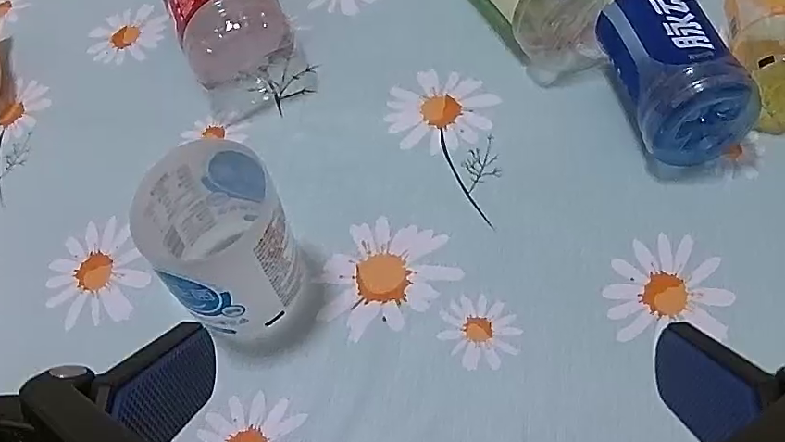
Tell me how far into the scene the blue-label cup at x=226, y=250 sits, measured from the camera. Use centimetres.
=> Around 24.6 centimetres.
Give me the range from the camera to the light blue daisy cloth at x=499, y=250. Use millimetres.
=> It's 322 millimetres away.
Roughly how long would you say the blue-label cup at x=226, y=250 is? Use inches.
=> It measures roughly 3.4 inches.
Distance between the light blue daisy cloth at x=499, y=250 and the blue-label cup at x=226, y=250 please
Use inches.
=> 5.2 inches
